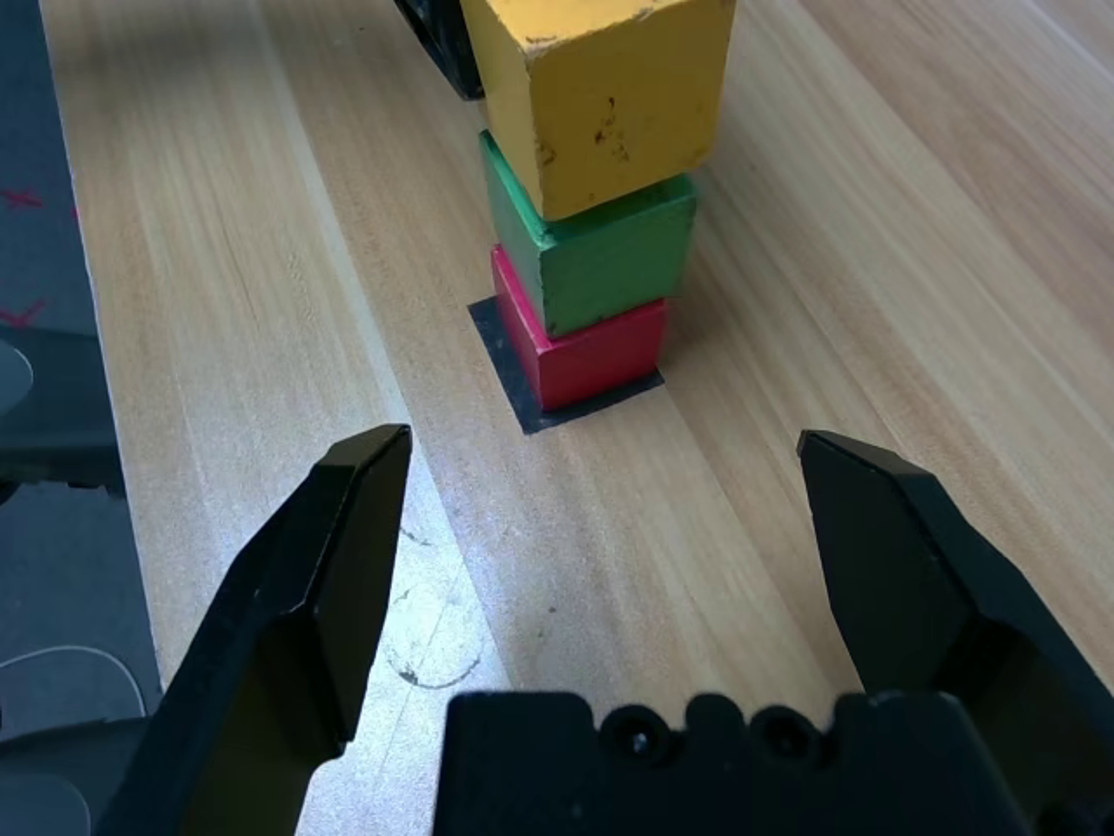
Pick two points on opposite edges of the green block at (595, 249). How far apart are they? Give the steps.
True size ~ 5.1 cm
Edge pixels: (496, 228), (682, 268)
Apparent size = sqrt((682 - 496)**2 + (268 - 228)**2) = 190 px
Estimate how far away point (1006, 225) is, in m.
0.243
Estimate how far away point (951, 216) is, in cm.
24.6
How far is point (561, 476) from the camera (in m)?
0.210
